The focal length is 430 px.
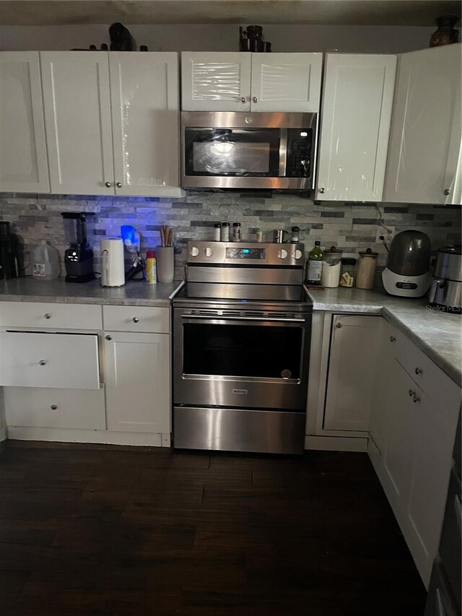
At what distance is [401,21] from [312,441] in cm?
242

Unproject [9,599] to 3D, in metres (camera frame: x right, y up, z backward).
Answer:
(-0.81, -1.06, -1.56)

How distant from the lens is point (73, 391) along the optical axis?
247 cm

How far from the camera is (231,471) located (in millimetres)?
2328

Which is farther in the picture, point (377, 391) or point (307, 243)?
point (307, 243)

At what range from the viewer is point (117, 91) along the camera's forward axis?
2.34 metres

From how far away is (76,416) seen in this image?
250cm

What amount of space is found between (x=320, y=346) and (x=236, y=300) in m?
0.53

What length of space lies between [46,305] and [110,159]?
886 millimetres

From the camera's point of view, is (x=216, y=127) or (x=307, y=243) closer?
(x=216, y=127)

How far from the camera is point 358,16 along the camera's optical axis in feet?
7.63

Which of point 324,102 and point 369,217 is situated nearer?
point 324,102

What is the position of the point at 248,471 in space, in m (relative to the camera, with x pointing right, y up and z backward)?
(0.10, -0.89, -2.32)

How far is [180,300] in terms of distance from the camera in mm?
2287

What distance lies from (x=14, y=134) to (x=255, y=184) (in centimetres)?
141

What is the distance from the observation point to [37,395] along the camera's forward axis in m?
2.49

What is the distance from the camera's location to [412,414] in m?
1.78

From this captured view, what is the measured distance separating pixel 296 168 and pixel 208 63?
72cm

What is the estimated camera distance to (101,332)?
2.35 meters

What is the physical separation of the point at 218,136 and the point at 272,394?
1426mm

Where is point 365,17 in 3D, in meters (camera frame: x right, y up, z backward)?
(0.74, 1.58, -2.34)
